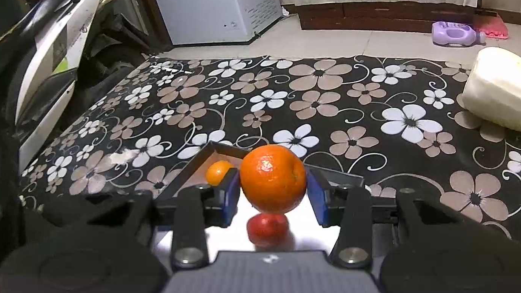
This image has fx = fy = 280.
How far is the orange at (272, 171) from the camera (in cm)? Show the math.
True span ~ 3.4 cm
Edges: (272, 144), (272, 213)
Span in pixels = 213 - 144 = 69 px
Depth = focal length * true span / span in pixels = 280 * 3.4 / 69 = 13.8 cm
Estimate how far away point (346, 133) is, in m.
0.326
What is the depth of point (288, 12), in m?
2.259
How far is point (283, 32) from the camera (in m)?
1.943
